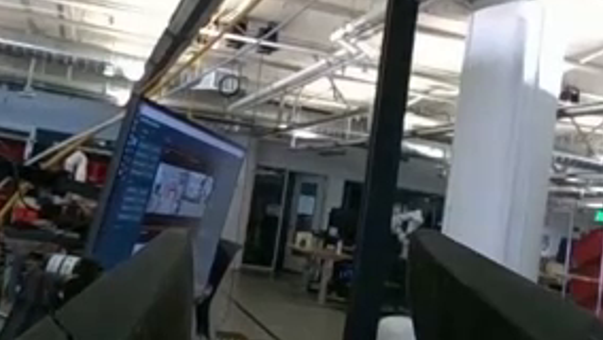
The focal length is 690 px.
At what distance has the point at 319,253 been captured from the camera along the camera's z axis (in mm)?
6019

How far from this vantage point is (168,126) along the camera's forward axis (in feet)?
4.54

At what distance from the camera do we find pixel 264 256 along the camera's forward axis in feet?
19.87

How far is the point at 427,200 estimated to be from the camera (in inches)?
236.19

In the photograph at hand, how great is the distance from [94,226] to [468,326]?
3.948 ft

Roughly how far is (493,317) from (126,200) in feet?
4.14

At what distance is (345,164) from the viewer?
6.25 m

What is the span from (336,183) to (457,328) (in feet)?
20.10

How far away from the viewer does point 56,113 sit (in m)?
6.02

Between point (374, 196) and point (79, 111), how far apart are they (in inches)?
219.64

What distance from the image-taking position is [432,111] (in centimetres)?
605.9

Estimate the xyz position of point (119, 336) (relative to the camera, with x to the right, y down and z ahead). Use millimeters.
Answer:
(-18, 17, 68)

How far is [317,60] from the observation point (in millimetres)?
6226

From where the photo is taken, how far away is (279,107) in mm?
6257

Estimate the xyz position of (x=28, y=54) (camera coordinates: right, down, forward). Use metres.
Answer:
(-2.424, -1.026, 5.877)

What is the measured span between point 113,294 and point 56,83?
20.595 ft

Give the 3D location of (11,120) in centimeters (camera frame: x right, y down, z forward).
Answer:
(-258.5, -44.3, 590.9)
